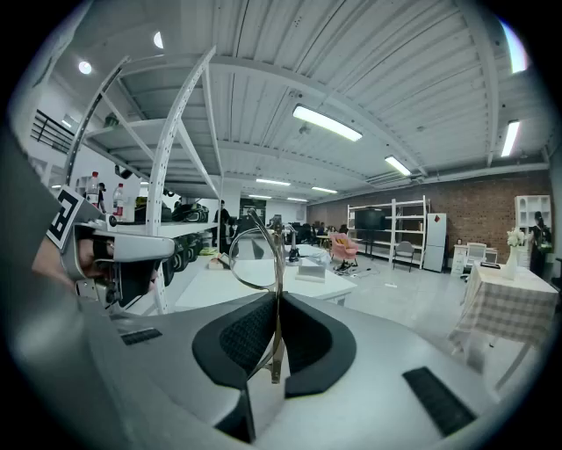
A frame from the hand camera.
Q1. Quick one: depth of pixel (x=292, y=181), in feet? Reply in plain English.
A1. I'd say 16.1 ft.

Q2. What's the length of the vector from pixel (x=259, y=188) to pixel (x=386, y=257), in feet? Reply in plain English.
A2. Somewhere around 16.4 ft.

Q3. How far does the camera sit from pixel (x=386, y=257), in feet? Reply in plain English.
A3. That's 11.4 ft.

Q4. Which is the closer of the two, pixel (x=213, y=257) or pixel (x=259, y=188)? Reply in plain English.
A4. Pixel (x=213, y=257) is closer to the camera.

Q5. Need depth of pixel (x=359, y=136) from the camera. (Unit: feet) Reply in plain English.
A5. Around 5.6 ft.

